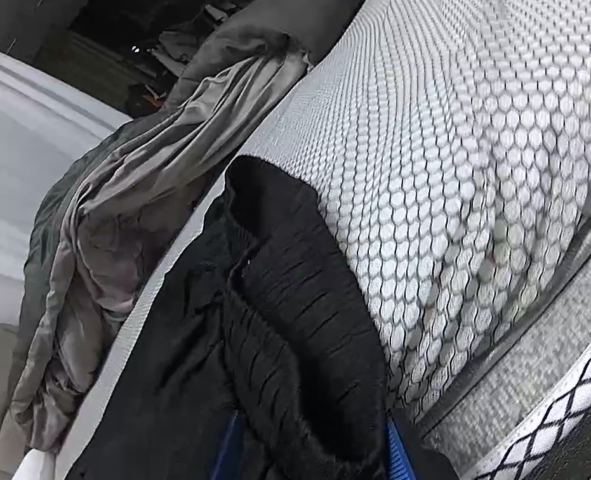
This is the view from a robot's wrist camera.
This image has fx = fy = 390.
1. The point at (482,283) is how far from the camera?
129 mm
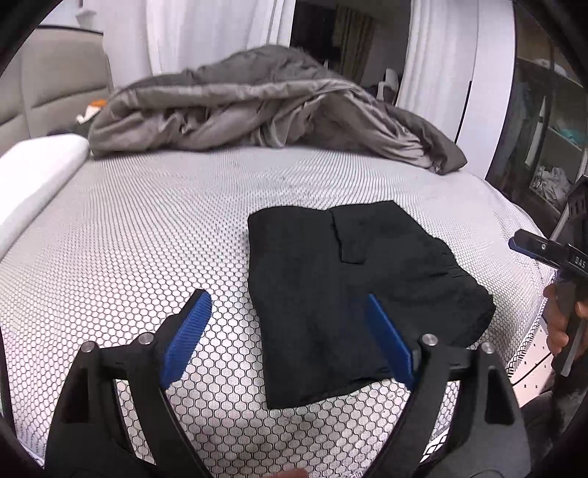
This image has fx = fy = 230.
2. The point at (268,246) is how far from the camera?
289 mm
